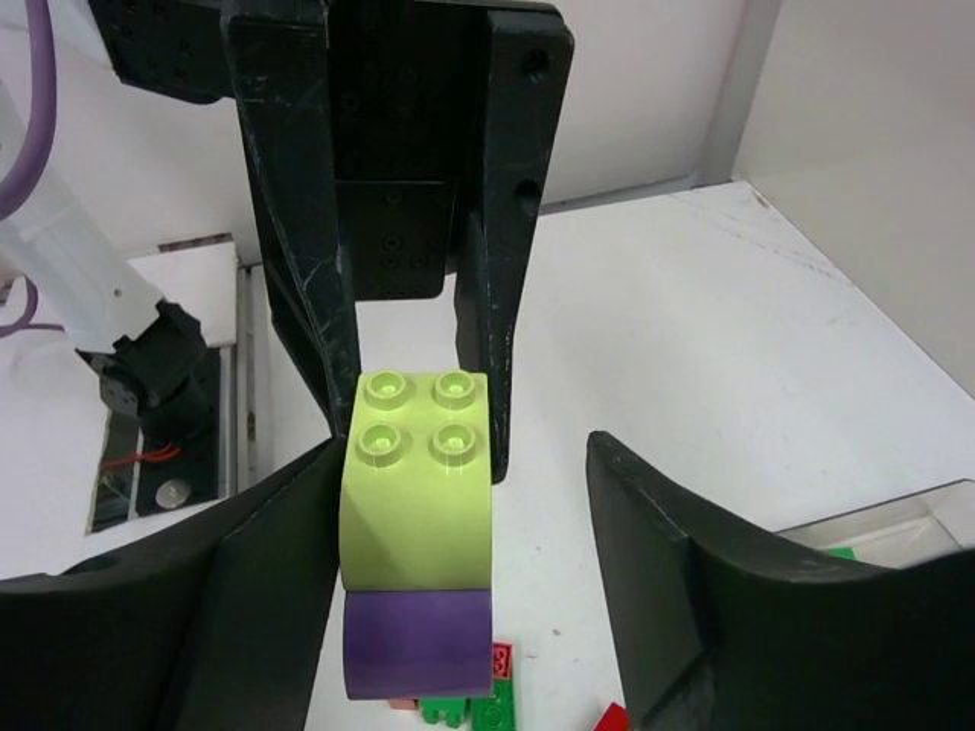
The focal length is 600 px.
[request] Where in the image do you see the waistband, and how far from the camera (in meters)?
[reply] No waistband in this image.
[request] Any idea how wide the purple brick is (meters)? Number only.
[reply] 0.030
